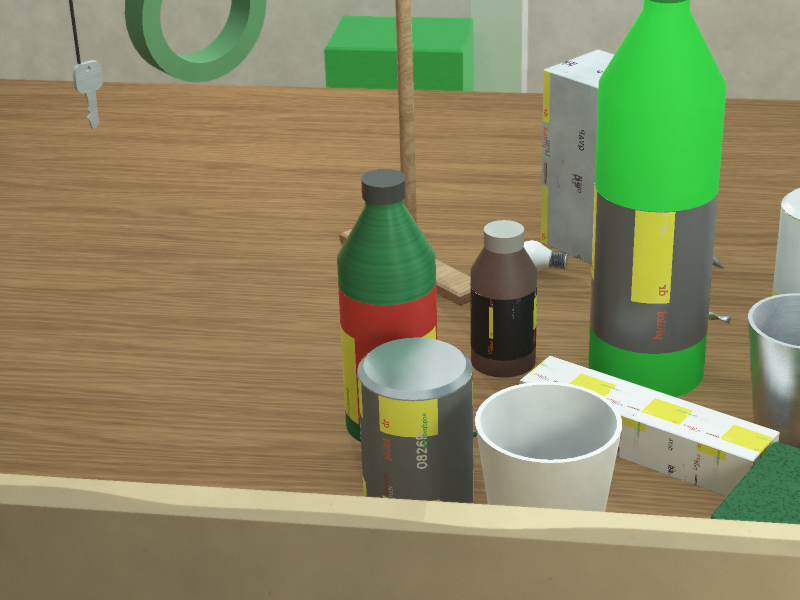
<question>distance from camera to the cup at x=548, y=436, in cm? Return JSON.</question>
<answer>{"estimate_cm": 98.2}</answer>
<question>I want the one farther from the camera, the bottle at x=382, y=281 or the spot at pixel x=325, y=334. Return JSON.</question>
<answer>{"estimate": "spot at pixel x=325, y=334"}</answer>
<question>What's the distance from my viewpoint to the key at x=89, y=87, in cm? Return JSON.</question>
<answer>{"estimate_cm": 105.9}</answer>
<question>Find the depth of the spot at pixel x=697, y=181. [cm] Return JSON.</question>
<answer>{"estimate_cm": 106.7}</answer>
